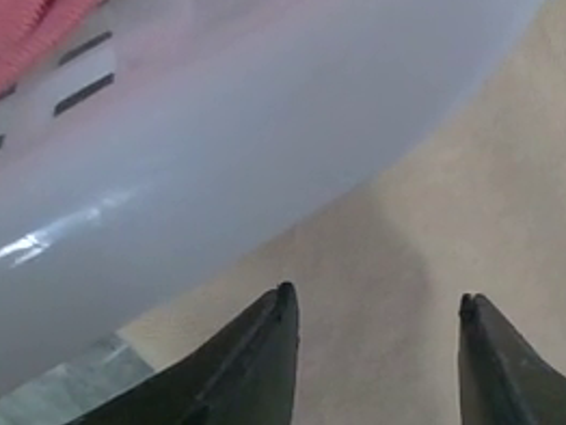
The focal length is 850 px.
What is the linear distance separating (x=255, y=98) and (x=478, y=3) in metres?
0.02

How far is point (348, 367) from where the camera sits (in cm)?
18.9

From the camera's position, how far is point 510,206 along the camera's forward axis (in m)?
0.18

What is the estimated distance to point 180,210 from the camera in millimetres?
72

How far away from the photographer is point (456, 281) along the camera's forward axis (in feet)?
0.61

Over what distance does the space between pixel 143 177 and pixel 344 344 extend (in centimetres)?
12.1

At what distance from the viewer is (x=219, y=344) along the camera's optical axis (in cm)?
11.7

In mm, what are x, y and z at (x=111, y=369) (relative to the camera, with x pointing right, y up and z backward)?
(-35, -33, -183)

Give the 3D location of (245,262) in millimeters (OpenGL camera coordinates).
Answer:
(-7, -10, -179)

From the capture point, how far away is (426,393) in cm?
19.3

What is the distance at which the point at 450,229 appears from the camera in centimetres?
18.1

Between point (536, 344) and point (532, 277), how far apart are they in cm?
1.7

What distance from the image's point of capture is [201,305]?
0.18 metres

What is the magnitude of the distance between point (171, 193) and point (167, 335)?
0.11 meters

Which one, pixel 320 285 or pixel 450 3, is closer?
pixel 450 3

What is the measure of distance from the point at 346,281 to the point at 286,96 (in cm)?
11.7

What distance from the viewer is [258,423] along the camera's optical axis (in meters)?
0.12

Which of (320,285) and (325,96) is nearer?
(325,96)

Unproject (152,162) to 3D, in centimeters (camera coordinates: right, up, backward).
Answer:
(-1.1, 0.4, -7.3)

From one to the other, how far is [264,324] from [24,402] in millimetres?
80
